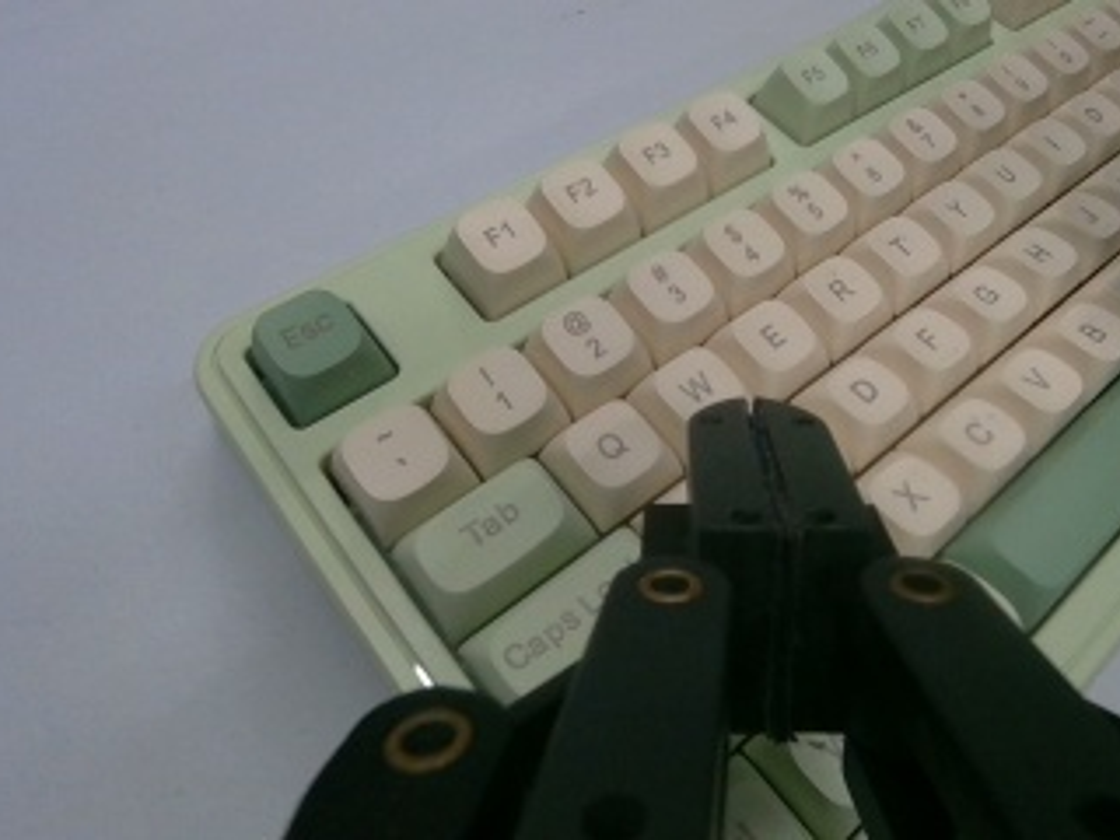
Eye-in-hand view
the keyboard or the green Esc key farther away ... keyboard
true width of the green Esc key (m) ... 0.018
